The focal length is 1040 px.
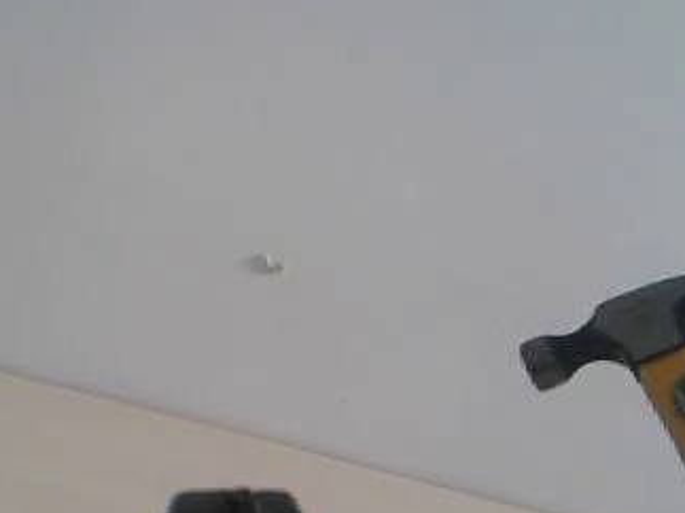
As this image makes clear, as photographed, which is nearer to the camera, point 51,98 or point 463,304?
point 51,98

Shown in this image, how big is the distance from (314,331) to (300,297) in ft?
0.09

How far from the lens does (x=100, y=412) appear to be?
679 mm

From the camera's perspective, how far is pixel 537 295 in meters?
0.73

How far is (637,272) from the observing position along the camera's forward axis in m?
0.73

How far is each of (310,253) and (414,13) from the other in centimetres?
16.3

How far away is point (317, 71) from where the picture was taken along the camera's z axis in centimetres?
64.2

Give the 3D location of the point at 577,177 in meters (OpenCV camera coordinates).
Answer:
(0.150, -0.051, 0.698)

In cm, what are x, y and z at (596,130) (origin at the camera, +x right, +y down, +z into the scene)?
(15.9, -7.9, 68.8)

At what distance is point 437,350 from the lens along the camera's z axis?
2.396ft

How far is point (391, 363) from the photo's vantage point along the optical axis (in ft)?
2.39

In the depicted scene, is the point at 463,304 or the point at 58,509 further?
the point at 463,304

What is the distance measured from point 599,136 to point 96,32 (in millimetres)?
321

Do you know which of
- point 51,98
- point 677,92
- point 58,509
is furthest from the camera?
point 677,92

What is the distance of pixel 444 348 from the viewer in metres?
0.73

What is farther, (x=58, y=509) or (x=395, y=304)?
(x=395, y=304)

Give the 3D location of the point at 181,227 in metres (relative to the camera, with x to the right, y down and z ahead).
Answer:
(-0.103, -0.019, 0.665)

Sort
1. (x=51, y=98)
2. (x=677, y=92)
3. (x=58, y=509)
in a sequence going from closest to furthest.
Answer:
(x=58, y=509)
(x=51, y=98)
(x=677, y=92)

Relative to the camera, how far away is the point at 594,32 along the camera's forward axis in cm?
66.3

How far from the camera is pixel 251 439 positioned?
0.72 metres

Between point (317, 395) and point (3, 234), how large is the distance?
241 millimetres

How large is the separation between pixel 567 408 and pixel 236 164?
11.83 inches

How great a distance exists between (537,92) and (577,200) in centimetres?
8.0
